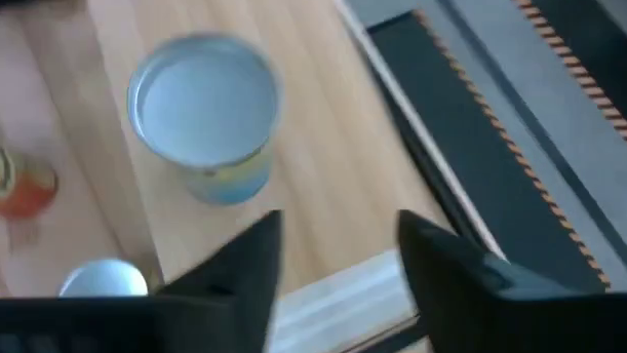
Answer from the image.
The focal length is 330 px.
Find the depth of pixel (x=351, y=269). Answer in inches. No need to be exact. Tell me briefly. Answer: 9 in or so.
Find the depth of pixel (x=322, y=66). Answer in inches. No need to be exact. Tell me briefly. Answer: 11 in or so.
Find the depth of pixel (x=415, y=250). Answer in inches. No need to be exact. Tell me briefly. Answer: 4 in or so.
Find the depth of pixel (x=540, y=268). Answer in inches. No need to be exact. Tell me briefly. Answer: 52 in or so.
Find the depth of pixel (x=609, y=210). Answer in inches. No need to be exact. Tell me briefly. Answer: 58 in or so.
